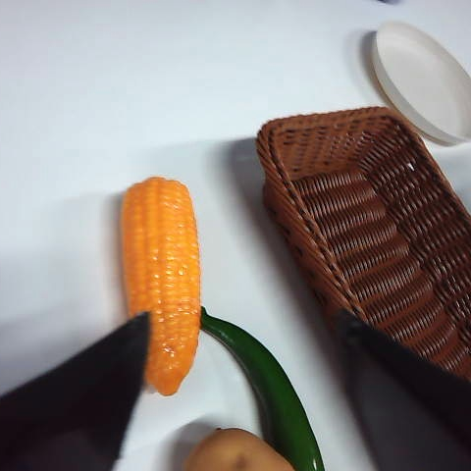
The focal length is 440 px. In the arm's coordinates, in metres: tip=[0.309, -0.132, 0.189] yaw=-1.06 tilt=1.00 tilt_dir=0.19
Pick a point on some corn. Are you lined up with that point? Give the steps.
Corn: at (160, 280)
Spot straight below the gripper: (116, 422)
Error right in the image ~ 0.002 m
Error up in the image ~ 0.067 m
Image right, in the arm's axes = (cos(yaw), sin(yaw)) = (cos(-1.06), sin(-1.06)) = (0.489, -0.872)
Image up, in the arm's axes = (-sin(yaw), cos(yaw)) = (0.872, 0.489)
Move = error right * image right + error up * image up = 0.002 * (0.489, -0.872) + 0.067 * (0.872, 0.489) = (0.059, 0.031) m
Target = tip + move = (0.309, -0.132) + (0.059, 0.031) = (0.368, -0.101) m
Length of the move = sqrt(0.059**2 + 0.031**2) = 0.067 m
Lined up (within 0.02 m)? 0.067 >= 0.02, so no
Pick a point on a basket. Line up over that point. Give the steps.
Basket: at (403, 246)
Spot straight below the gripper: (116, 422)
Error right in the image ~ 0.234 m
Error up in the image ~ 0.167 m
Image right, in the arm's axes = (cos(yaw), sin(yaw)) = (cos(-1.06), sin(-1.06)) = (0.489, -0.872)
Image up, in the arm's axes = (-sin(yaw), cos(yaw)) = (0.872, 0.489)
Move = error right * image right + error up * image up = 0.234 * (0.489, -0.872) + 0.167 * (0.872, 0.489) = (0.260, -0.122) m
Target = tip + move = (0.309, -0.132) + (0.260, -0.122) = (0.569, -0.254) m
Length of the move = sqrt(0.260**2 + (-0.122)**2) = 0.287 m
Lined up before moving (within 0.02 m)? 0.287 >= 0.02, so no
